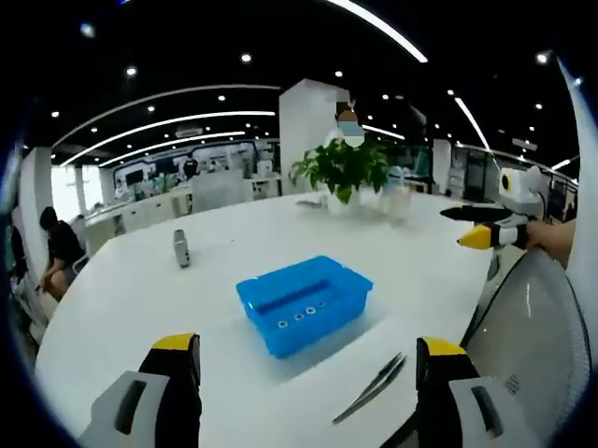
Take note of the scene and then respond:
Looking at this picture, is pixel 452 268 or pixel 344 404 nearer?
pixel 344 404

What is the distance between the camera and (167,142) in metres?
3.392

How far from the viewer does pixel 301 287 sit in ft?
1.109

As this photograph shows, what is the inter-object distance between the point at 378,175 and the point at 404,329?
0.597 metres

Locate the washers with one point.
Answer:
(299,316)

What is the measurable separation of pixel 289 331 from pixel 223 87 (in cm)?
376.8

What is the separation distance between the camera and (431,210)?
3.035 feet

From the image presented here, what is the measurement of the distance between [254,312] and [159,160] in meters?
5.143

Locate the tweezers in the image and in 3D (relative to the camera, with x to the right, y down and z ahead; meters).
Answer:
(373,388), at (0.070, 0.162, 0.167)

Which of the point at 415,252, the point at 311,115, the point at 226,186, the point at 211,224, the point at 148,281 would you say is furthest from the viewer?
the point at 311,115

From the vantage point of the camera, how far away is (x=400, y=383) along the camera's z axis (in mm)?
167

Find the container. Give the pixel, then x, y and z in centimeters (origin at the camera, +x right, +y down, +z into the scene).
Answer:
(304, 297), at (-1.0, 9.1, 32.4)

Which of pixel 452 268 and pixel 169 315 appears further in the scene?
pixel 452 268

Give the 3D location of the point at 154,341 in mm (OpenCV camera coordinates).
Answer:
(-241, 152, 205)

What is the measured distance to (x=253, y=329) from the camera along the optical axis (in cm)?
25.8

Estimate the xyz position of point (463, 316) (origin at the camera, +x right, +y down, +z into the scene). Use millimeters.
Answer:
(260, 125, 242)

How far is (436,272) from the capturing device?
0.379 meters

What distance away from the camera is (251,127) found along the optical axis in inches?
164.87

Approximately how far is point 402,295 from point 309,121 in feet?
9.100

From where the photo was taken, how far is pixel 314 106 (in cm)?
235.3
